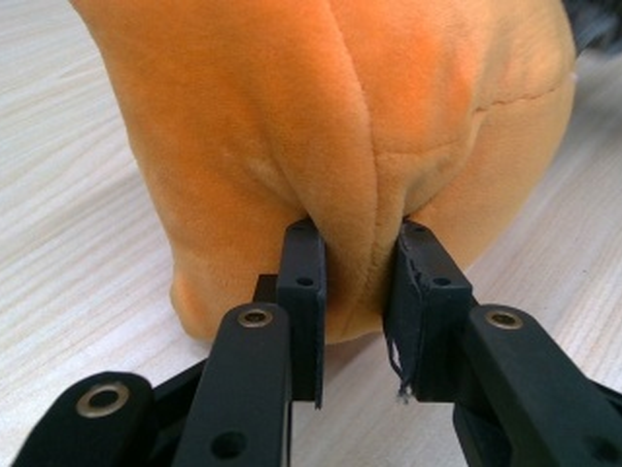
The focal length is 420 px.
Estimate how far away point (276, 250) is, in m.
0.100
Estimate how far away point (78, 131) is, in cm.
20.9
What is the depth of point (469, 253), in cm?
12.6
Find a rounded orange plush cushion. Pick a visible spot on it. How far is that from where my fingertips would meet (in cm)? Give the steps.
Where the fingertips would meet: at (355, 261), depth: about 11.4 cm
Rounded orange plush cushion: at (348, 111), depth: about 7.8 cm
Ahead = object depth - fingertip depth = 7.8 - 11.4 = -3.6 cm
Right of the fingertips: about -0.4 cm
Down from the fingertips: about -3.0 cm
Straight-line distance = sqrt(ahead^2 + right^2 + down^2) = sqrt((-3.6)^2 + (-0.4)^2 + (-3.0)^2) = 4.7 cm
